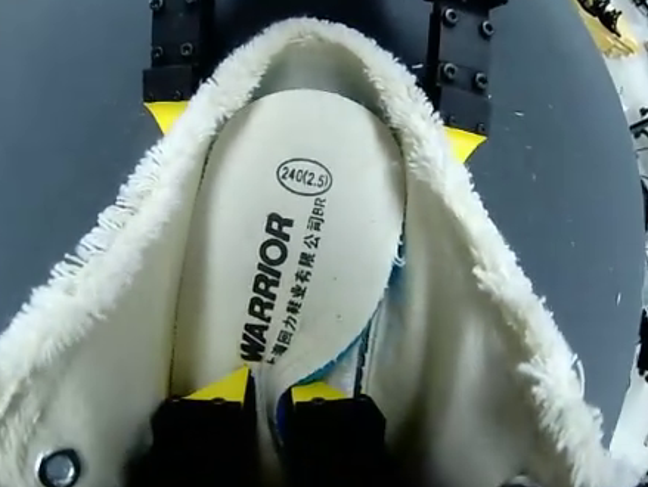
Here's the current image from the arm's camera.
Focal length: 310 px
Need to know how much deeper the point at [371, 15] is than the point at [288, 115]. (Unit: centimetres) No need to be exact.
4 cm.

Of the point at [87, 400] and the point at [337, 387], which one is farther from the camera?
The point at [337, 387].

So how far away from us is the point at [439, 39] in this picture? (Unit: centimetres) No need to be exact.
8 cm.

